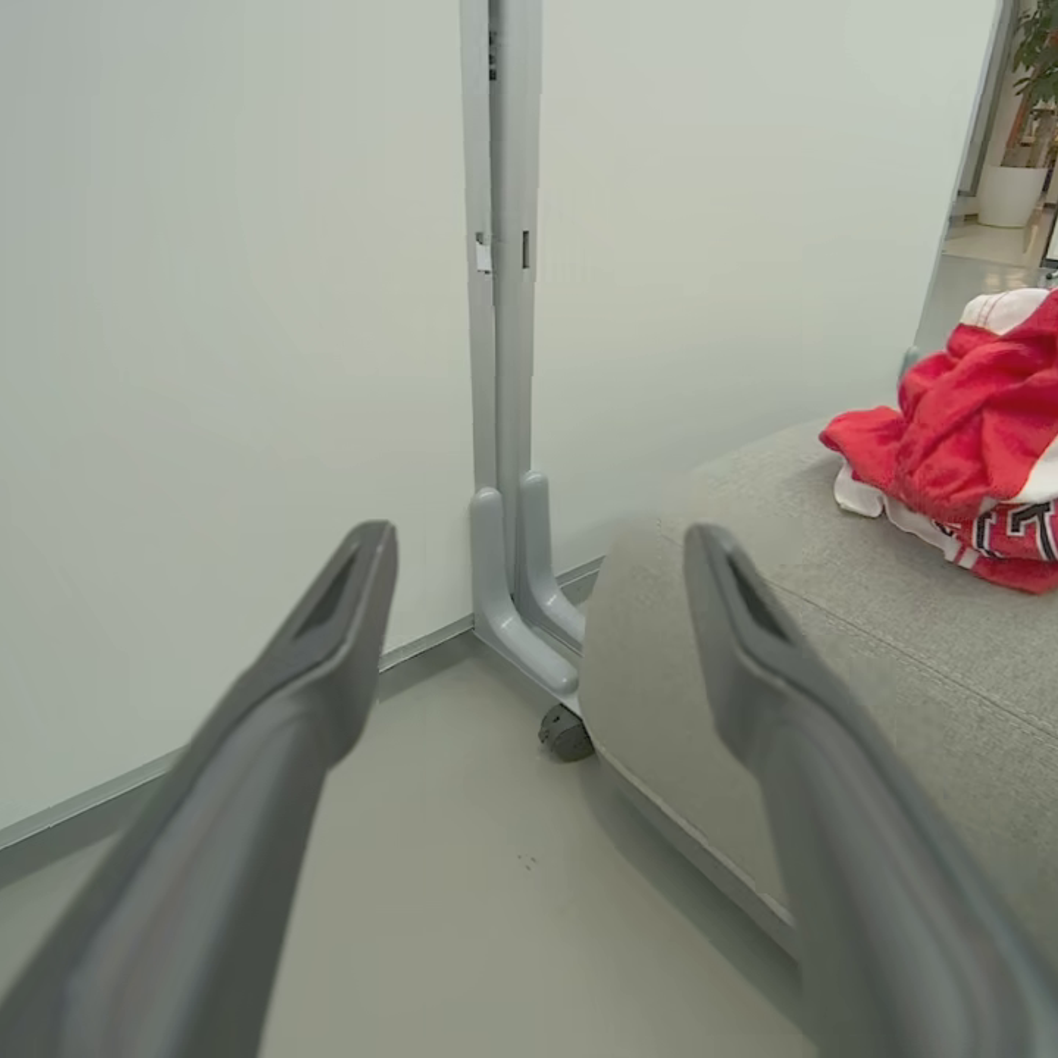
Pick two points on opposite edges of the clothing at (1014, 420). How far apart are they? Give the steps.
Real span ≈ 18.0 cm
Endpoints: (984, 295), (1055, 586)
Span in the image = √((1055 − 984)² + (586 − 295)²) = 300 px
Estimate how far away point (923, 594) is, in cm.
41.4
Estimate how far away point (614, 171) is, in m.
0.705
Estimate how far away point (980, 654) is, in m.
0.378
